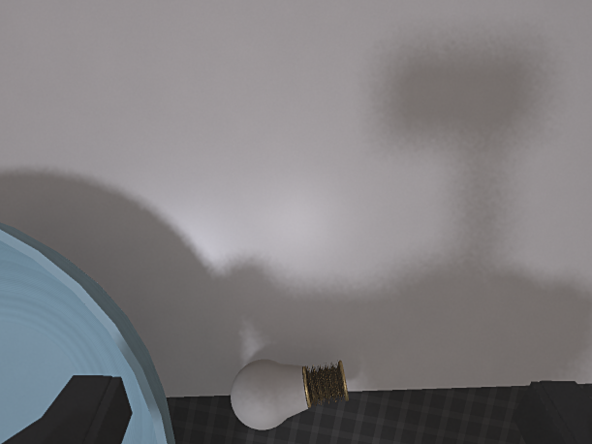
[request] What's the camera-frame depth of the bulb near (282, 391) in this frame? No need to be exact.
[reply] 16 centimetres
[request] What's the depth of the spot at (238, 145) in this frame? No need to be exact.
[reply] 18 centimetres
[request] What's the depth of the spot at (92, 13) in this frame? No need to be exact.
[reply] 17 centimetres
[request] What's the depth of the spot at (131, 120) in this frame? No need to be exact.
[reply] 18 centimetres
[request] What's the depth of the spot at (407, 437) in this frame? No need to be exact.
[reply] 19 centimetres
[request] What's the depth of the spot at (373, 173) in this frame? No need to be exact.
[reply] 18 centimetres
